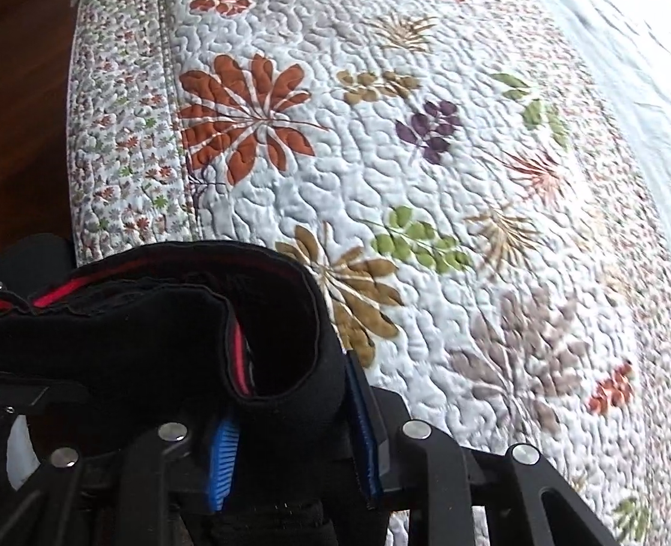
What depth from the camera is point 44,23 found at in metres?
0.967

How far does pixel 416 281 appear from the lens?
13.93 inches

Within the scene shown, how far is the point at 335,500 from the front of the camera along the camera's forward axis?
293 millimetres

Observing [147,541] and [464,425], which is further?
[464,425]

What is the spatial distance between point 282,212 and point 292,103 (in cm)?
12.6

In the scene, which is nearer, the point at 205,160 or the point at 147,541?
the point at 147,541

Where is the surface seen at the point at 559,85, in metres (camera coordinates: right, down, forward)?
(0.347, -0.275, 0.425)

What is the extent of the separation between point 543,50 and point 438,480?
24.50 inches

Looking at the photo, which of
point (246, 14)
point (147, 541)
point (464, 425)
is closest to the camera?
point (147, 541)

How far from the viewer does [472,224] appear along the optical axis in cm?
36.8

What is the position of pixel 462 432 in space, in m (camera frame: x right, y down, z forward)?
(0.131, 0.159, 0.330)

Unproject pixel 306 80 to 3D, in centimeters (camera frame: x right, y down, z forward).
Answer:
(-2.9, -21.7, 37.4)

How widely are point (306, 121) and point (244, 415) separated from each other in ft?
1.116

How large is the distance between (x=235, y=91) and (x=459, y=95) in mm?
265

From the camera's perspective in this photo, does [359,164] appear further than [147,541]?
Yes

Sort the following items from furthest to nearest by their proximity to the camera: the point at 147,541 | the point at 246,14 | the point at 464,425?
1. the point at 246,14
2. the point at 464,425
3. the point at 147,541

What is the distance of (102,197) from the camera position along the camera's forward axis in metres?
0.339

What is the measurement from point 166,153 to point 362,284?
0.832 ft

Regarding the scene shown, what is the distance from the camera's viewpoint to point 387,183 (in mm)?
368

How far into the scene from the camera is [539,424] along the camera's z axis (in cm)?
33.4

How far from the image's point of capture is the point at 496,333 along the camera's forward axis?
34.9cm

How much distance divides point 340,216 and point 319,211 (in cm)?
2.1

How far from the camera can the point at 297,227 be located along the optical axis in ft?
1.159
